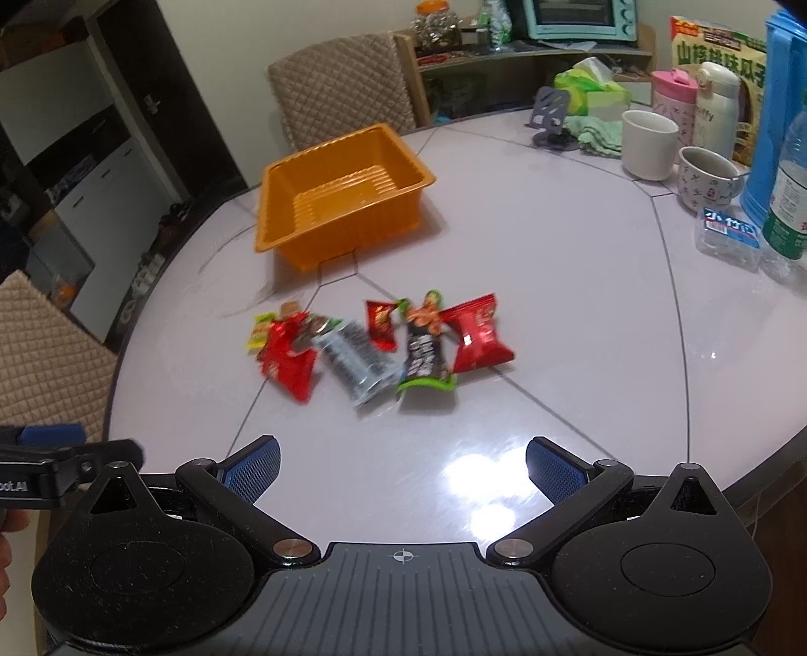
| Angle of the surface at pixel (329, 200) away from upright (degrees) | 89 deg |
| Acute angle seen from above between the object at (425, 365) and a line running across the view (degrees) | 89 deg |
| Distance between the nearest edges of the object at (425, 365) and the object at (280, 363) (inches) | 3 in |
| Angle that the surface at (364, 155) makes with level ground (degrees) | 75 deg |
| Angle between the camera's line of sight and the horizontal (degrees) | 48 deg |
